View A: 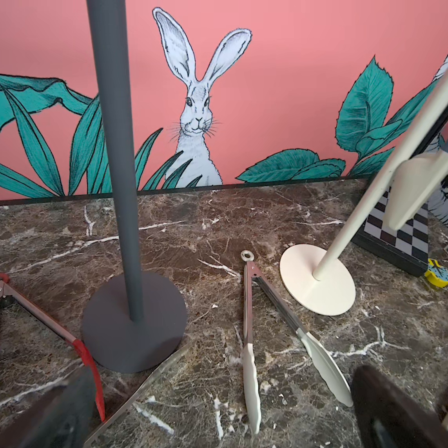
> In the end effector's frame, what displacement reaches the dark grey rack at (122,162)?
69 mm to the left, 42 mm up and 126 mm forward, gripper frame.
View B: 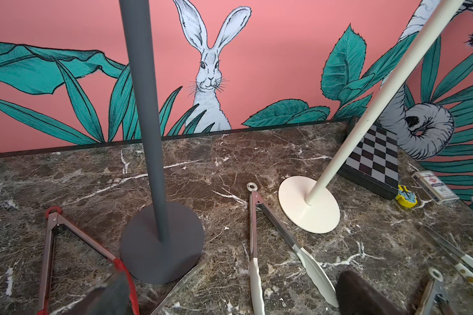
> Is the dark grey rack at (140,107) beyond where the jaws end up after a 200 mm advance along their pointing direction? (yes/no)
no
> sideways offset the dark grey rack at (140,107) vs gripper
Estimate: 77 mm to the left.
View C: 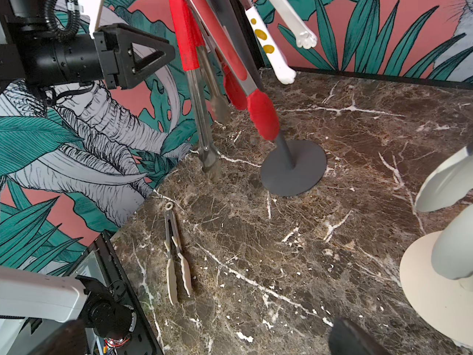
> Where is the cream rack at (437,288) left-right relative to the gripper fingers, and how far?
Maybe 308 mm to the right.
